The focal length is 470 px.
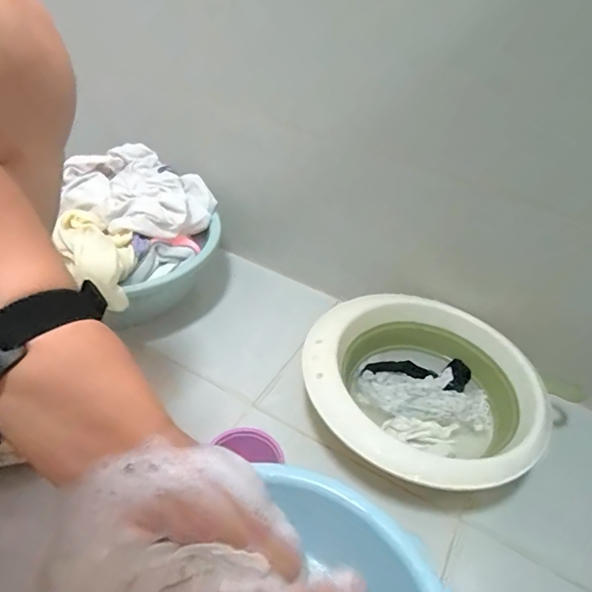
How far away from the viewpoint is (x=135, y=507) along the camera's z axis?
0.705 ft

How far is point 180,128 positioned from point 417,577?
75.8 centimetres

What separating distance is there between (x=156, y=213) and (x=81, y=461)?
1.704 feet

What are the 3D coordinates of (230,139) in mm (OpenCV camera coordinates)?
(-111, -266, 798)

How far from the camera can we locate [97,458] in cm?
21.9

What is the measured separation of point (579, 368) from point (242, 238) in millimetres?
624

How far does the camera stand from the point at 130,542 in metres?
0.21

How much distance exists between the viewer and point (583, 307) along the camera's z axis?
0.68m

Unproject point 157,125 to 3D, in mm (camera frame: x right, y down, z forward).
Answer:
(-251, -310, 852)

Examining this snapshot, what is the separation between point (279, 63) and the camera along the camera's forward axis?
2.062 feet

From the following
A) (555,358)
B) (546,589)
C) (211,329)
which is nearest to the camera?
(546,589)

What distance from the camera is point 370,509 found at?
44.3cm

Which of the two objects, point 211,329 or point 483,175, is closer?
point 483,175

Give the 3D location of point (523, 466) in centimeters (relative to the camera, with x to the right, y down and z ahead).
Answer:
(24.9, 18.6, 51.3)

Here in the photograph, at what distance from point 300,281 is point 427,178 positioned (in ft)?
1.08

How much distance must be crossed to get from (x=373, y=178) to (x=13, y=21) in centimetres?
49.8

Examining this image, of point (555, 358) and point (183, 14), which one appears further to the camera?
point (555, 358)

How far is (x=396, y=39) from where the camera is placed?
1.434ft

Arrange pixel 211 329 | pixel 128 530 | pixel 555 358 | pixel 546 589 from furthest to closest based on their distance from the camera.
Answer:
pixel 211 329 > pixel 555 358 > pixel 546 589 > pixel 128 530

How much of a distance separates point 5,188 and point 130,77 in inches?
25.77

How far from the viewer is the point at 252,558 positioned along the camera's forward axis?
22.5 centimetres

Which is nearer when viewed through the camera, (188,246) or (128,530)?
(128,530)

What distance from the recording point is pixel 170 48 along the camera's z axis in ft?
2.41
